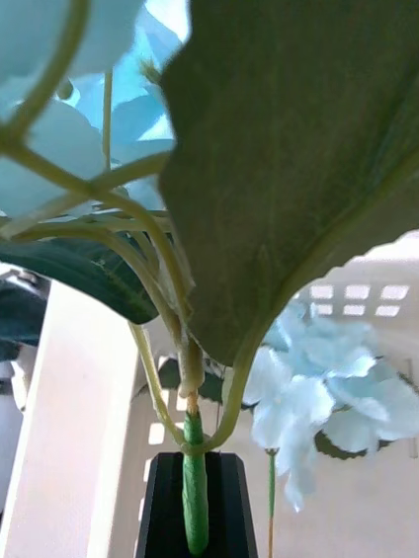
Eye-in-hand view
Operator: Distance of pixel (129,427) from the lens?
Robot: Around 27.5cm
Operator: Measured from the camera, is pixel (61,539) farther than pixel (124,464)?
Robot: Yes
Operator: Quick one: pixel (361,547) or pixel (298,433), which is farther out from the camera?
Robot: Pixel (361,547)
